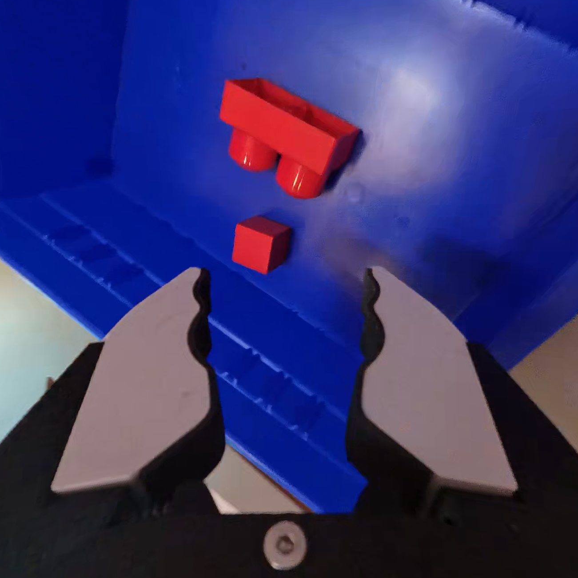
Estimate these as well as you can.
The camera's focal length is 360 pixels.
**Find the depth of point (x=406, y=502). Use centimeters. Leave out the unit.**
6.6

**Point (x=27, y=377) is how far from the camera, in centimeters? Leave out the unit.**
48.9

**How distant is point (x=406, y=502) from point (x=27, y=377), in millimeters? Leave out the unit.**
577

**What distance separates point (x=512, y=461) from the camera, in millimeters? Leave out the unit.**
62

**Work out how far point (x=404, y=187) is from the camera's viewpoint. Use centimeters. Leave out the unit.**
19.0

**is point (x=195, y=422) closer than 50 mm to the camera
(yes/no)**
No

